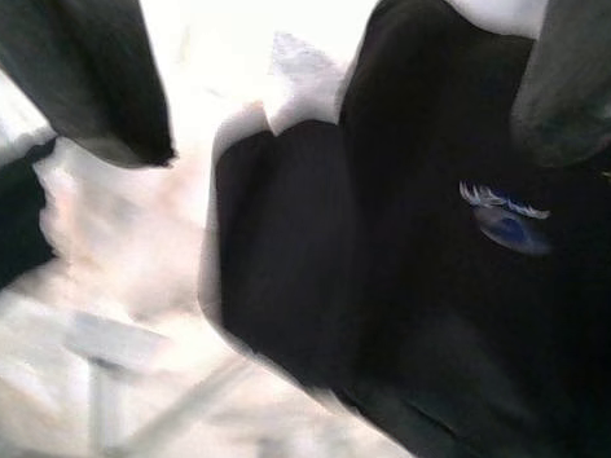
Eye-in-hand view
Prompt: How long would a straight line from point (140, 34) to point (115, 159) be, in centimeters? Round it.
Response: 2

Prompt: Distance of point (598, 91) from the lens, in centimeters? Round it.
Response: 7

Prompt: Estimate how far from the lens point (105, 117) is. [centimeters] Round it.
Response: 7

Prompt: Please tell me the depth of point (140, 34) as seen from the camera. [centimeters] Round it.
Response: 8

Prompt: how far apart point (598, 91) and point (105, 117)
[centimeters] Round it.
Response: 7

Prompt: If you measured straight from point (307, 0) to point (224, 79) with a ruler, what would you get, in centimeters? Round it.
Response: 19

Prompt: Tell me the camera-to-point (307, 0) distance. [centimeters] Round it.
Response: 76

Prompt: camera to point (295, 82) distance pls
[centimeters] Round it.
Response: 82

